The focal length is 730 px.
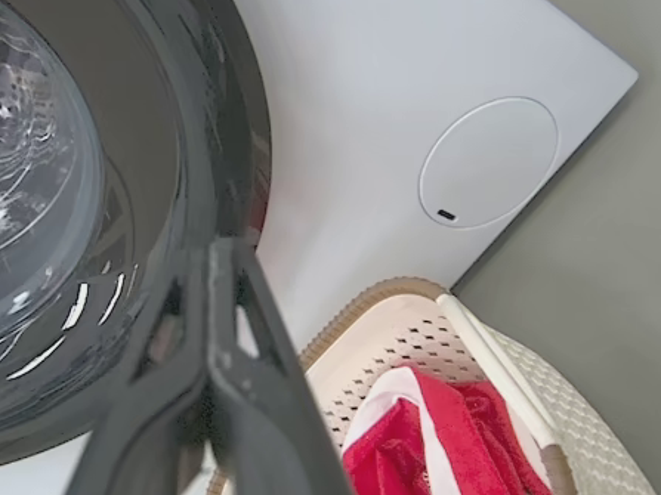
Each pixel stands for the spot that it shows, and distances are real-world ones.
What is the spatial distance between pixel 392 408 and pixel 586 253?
0.184 metres

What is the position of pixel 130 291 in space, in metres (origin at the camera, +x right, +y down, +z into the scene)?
(-0.135, 0.030, 0.485)

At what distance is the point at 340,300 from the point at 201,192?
7.41 inches

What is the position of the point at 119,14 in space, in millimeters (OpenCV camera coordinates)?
(-110, -123, 366)

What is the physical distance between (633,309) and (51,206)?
40.5 cm

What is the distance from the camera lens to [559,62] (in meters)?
0.530

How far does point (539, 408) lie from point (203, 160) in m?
0.239

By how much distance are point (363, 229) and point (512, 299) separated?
0.481ft

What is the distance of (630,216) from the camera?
56.4cm

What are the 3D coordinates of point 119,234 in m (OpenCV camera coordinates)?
(-0.140, -0.009, 0.472)

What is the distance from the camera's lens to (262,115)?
0.433m

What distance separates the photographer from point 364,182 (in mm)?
535

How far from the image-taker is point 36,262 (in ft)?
1.622

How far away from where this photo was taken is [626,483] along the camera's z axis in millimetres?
465

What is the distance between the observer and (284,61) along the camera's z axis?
451mm

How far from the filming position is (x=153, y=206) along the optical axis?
0.460 metres

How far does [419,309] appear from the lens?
52.8 centimetres
